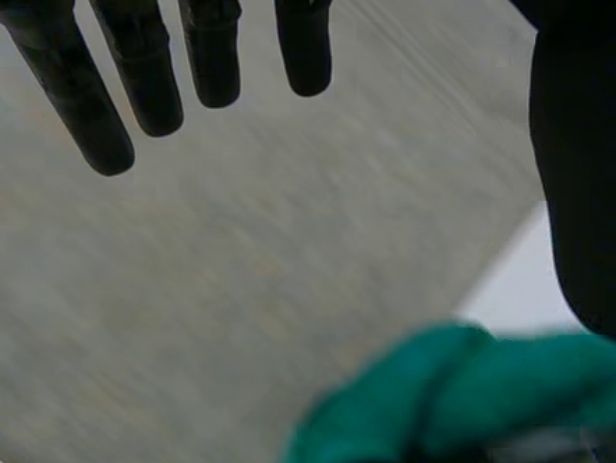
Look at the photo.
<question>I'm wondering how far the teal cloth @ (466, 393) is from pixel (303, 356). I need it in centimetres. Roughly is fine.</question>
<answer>23 cm</answer>
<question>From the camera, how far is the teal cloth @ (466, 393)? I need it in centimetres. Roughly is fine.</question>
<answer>34 cm</answer>
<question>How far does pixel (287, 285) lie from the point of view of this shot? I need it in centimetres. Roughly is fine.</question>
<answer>55 cm</answer>
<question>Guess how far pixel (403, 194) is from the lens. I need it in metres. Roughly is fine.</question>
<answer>0.58 m</answer>
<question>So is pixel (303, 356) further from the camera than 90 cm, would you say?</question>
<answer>No</answer>
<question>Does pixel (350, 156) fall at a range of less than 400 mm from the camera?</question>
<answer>No</answer>
